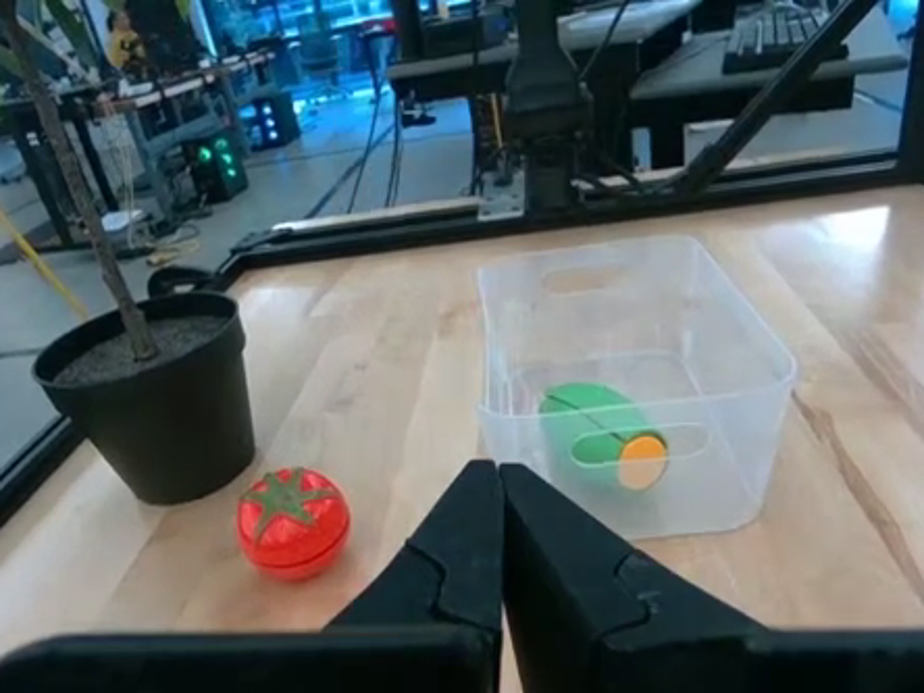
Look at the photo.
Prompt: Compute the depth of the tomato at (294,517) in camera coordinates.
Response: approximately 12.6 in

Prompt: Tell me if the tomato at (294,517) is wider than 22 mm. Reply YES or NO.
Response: YES

